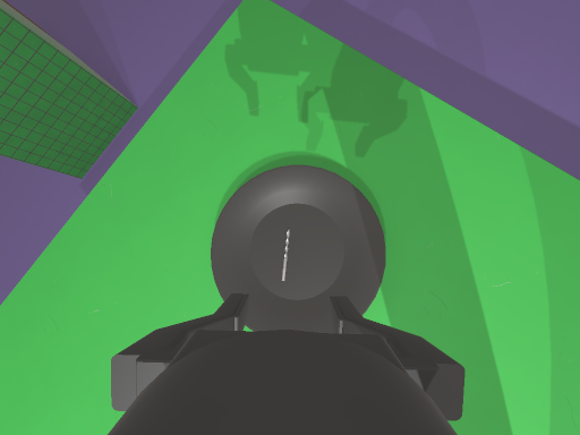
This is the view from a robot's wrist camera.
Input: Which way is the plate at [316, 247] from the gripper, left or right?
Output: right
Input: how much further forward from the gripper tips to the plate
I need it in mm. Number only.
Output: 179
Input: How far must the end effector move forward until its tips are level with the point at [58, 310] in mm? Number only.
Output: 232
Input: How big is the sideways gap from the hand to the drill bit, and which way in mm?
Output: 6 left
Input: You're trying to reach the point at [519, 153]. Move left or right?
Output: right
Input: From the fingertips, how far forward (along the gripper axis) is the drill bit in mm? Number only.
Output: 181
Input: To get my fingers lined up with the point at [58, 310], which way and how far do I move sideways in mm?
Output: 344 left
Input: Am I to the right of the point at [376, 73], meaning I should slide left? (yes/no)
Output: no
